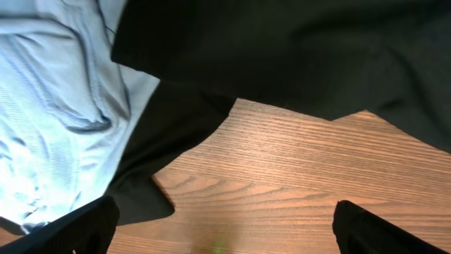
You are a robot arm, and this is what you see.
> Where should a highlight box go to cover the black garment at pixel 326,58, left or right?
right
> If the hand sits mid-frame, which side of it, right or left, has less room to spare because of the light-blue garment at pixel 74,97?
left
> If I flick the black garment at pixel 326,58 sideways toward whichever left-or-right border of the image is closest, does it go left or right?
right
